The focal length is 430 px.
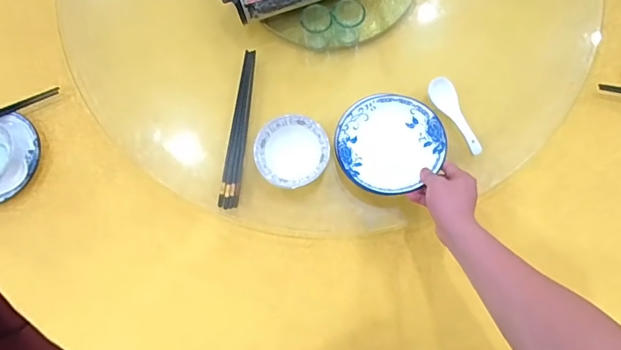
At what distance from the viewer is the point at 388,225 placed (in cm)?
68.3

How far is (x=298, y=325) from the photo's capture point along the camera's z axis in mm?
664

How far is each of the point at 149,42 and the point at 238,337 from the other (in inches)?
20.48

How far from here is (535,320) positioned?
1.338ft

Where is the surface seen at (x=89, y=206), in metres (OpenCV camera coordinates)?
(-0.352, 0.049, 0.698)

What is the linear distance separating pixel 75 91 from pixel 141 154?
0.17m

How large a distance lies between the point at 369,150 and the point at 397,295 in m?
0.23

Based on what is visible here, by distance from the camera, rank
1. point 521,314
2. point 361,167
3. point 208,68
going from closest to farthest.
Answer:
point 521,314
point 361,167
point 208,68

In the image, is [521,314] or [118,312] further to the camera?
[118,312]

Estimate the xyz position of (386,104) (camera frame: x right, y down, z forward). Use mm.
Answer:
(122, -113, 679)

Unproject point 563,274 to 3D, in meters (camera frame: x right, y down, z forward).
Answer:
(0.392, 0.153, 0.654)

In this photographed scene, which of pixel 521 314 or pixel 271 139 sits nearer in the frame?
pixel 521 314

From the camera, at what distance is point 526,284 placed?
427mm

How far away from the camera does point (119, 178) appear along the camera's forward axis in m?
0.71

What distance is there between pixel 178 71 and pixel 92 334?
437 mm

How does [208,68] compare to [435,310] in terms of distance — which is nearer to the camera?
[435,310]

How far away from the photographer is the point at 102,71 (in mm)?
750

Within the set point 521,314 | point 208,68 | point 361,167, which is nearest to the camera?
point 521,314

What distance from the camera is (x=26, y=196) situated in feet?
2.35

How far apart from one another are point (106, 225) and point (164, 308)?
0.524ft

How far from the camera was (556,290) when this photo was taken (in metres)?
0.41

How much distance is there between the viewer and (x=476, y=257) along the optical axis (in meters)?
0.49

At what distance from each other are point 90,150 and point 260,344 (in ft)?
1.39
